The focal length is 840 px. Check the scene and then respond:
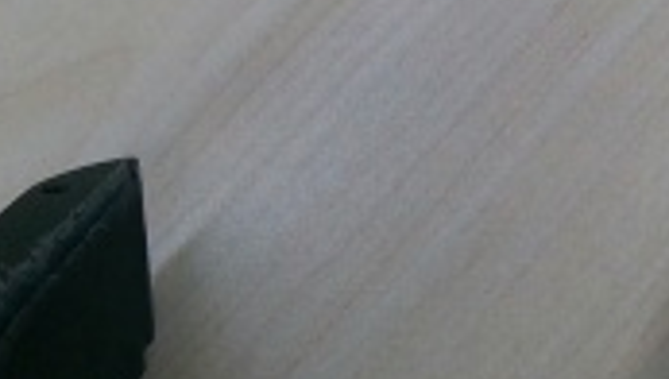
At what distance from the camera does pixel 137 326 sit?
0.285 ft

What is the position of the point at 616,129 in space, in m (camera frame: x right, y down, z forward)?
(0.039, -0.008, 0.111)

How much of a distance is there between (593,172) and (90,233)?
0.213 ft

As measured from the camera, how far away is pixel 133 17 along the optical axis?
0.404 ft

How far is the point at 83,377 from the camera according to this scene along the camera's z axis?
2.99 inches

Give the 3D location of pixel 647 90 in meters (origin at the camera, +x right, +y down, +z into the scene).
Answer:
(0.044, -0.014, 0.113)

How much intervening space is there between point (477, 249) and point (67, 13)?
0.224 feet

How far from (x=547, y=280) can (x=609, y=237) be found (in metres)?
0.010

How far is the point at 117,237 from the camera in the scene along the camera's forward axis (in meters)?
0.082

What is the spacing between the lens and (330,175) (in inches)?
4.40

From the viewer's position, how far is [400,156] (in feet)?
0.367

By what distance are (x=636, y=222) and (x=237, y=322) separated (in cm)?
5.2

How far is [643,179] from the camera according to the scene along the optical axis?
0.355ft

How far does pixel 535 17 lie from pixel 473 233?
3.4 cm

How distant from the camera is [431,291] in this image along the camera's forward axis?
0.345 ft

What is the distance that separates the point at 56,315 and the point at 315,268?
0.041 metres

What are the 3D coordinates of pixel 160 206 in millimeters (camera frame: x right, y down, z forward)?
(-22, 2, 112)

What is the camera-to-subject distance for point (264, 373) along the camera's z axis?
0.338 ft
